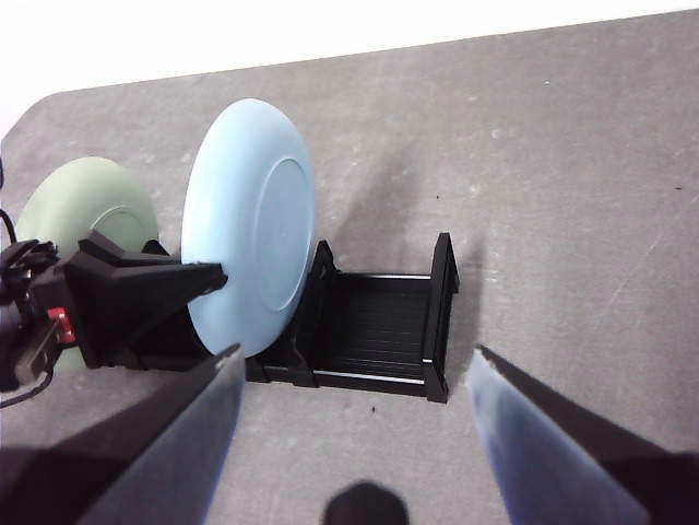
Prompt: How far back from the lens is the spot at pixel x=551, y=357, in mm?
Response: 402 millimeters

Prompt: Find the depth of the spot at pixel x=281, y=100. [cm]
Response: 71.1 centimeters

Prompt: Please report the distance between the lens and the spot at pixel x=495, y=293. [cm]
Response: 44.8 centimeters

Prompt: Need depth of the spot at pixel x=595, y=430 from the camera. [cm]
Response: 8.7 centimeters

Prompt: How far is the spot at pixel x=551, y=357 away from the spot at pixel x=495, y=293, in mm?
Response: 74 millimeters

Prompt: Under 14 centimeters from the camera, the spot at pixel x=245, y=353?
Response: No

